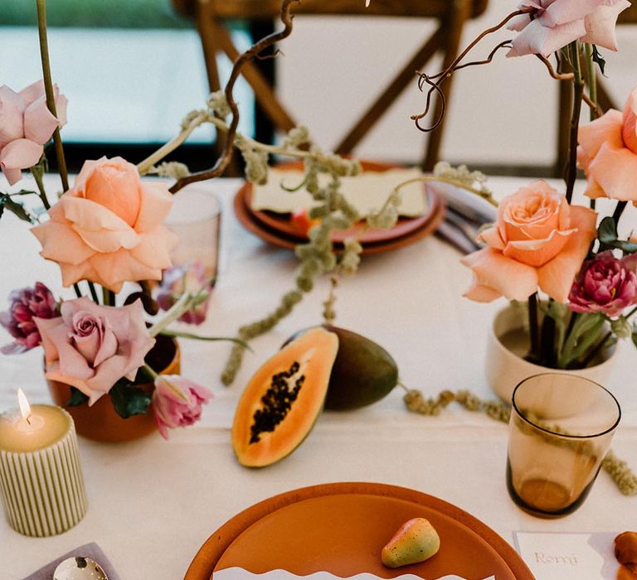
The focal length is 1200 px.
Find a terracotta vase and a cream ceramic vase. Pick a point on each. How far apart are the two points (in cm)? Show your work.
Terracotta vase: pixel (104, 409), depth ≈ 103.4 cm
Cream ceramic vase: pixel (514, 354), depth ≈ 112.7 cm
Offset across the image ≈ 37.1 cm
Depth offset = 112.7 - 103.4 = 9.3 cm
Total distance = sqrt(offset across the image^2 + depth offset^2) = sqrt(37.1^2 + 9.3^2) = 38.2 cm
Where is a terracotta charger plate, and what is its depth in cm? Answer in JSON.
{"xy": [368, 239], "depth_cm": 134.5}
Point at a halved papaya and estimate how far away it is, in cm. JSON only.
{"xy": [284, 399], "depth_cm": 107.5}
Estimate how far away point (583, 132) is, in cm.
96.5
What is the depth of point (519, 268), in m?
0.966
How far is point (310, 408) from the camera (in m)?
1.058
